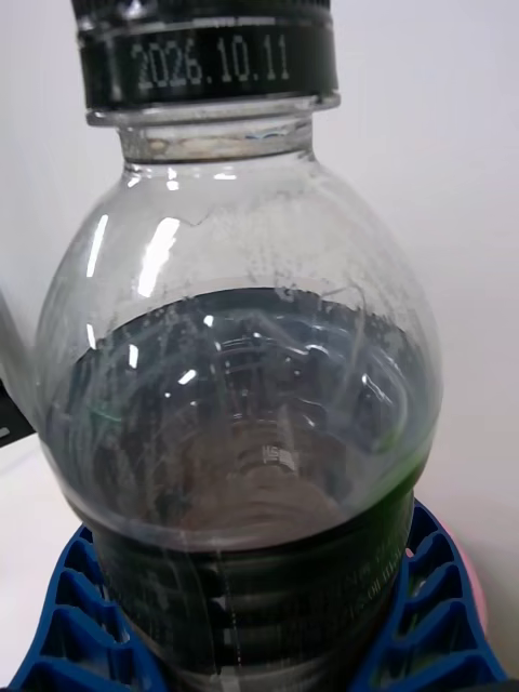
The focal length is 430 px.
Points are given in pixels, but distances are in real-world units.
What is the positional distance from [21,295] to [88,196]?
29.62 inches

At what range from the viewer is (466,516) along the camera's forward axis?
345mm

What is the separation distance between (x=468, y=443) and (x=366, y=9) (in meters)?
0.31

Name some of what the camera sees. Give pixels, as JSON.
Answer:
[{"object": "bottle", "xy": [243, 378]}]

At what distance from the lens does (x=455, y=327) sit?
297mm

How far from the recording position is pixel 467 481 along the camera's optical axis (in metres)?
0.33

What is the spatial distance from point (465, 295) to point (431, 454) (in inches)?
5.50

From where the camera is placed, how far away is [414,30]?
25.2 centimetres

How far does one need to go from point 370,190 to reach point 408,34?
9.4 centimetres

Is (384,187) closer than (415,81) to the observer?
No

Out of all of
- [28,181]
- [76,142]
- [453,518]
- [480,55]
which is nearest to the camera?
[480,55]

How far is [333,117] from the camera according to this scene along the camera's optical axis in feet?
1.03

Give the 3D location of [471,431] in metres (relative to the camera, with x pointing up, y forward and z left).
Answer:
(-0.062, 0.316, -0.162)

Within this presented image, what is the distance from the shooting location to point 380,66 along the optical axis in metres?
0.27

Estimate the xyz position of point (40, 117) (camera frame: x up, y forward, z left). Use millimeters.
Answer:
(381, 689, 352)

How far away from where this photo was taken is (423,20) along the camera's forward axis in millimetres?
247

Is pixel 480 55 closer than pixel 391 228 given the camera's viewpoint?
Yes

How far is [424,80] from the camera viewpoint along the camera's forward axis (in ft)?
0.85
